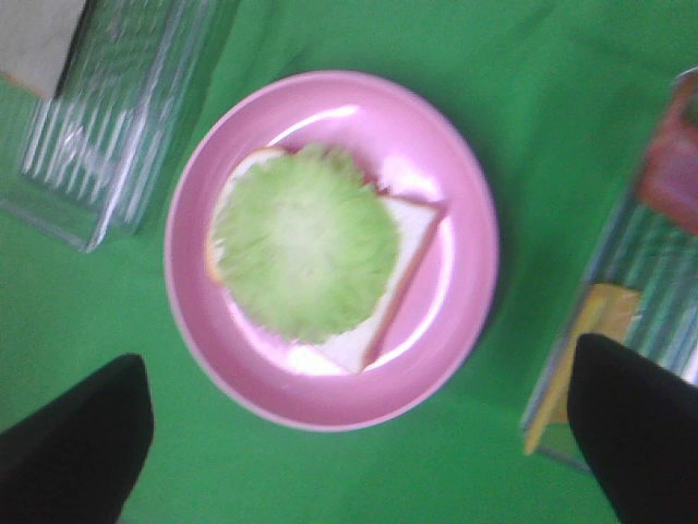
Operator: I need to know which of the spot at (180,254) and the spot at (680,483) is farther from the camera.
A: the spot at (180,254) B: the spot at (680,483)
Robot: A
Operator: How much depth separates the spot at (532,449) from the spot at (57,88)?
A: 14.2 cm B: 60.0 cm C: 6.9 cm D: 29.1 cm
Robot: A
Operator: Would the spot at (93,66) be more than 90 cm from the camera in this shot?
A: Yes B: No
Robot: B
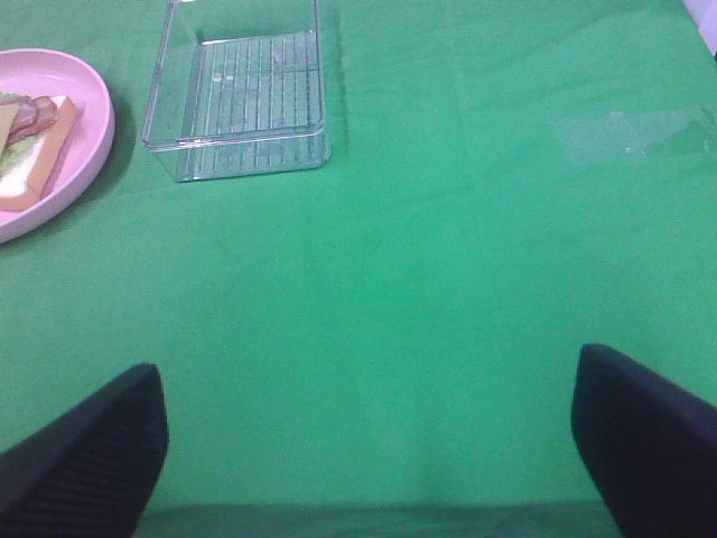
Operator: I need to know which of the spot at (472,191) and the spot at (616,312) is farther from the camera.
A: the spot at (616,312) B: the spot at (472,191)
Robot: B
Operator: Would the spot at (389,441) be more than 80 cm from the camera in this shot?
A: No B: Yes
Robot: A
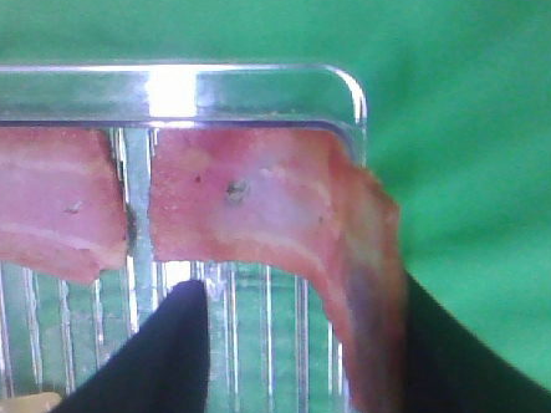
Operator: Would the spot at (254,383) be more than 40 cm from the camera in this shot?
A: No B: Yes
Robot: A
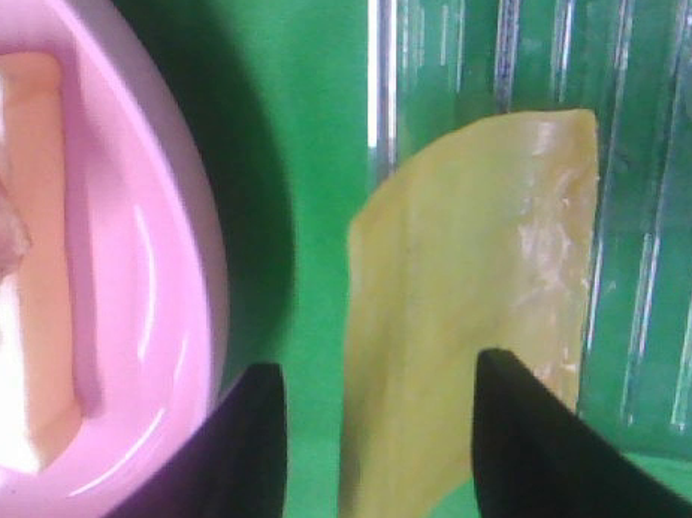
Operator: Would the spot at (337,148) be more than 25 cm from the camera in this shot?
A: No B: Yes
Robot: A
